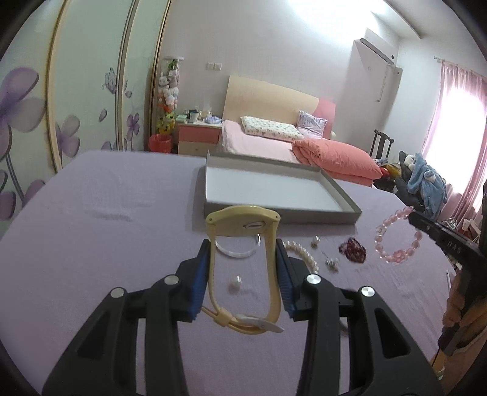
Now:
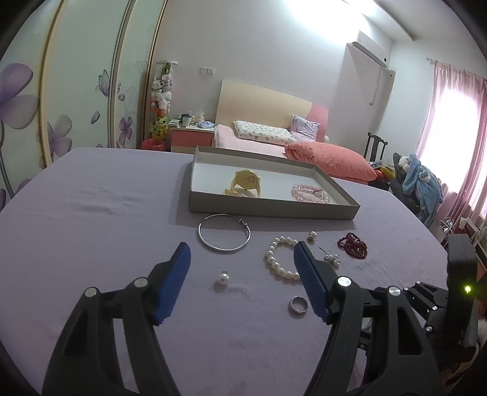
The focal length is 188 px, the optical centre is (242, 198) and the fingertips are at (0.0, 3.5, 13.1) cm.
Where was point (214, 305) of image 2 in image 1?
[228, 306]
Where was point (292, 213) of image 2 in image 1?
[298, 219]
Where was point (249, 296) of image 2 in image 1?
[259, 298]
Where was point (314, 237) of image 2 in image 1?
[317, 242]
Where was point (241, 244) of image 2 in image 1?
[252, 250]
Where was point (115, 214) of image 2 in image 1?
[132, 221]
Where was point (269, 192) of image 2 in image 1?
[277, 198]
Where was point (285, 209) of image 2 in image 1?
[292, 215]
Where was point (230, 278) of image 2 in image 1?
[242, 281]
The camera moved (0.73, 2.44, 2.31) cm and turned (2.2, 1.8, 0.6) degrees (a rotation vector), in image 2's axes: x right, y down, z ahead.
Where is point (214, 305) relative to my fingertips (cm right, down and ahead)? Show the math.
Same point in image 1: (228, 306)
Lens distortion: too large to triangulate
Estimated depth ≈ 15.6 cm
Right of the camera ≈ -2.7 cm
Down from the camera ≈ 10.2 cm
Offset = (right, down, depth) - fingertips = (-2.7, 10.2, 15.6) - (0.0, 3.5, 13.1) = (-2.7, 6.7, 2.5) cm
Between the fingers? no
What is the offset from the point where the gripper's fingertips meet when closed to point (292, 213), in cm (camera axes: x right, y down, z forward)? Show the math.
Same point in image 1: (298, 219)
Lens distortion: small
Corrected for the turn = (298, 219) rotated by (-2.2, -1.8, -0.6) degrees = (292, 226)
Parallax in y = 226 - 213 = 13 px
Pixels from centre = 226 - 198 = 28 px
Depth = (focal length · move down - pixels from centre · move ahead) / parallax = (188 · 2.44 - 28 · 2.31) / 13 = (458.72 - 64.68) / 13 = 394.04 / 13 = 30.3 cm
Right of the camera ≈ 8.2 cm
Down from the camera ≈ 2.5 cm
Offset = (right, down, depth) - fingertips = (8.2, 2.5, 30.3) - (0.0, 3.5, 13.1) = (8.2, -1.0, 17.2) cm
Between the fingers? no
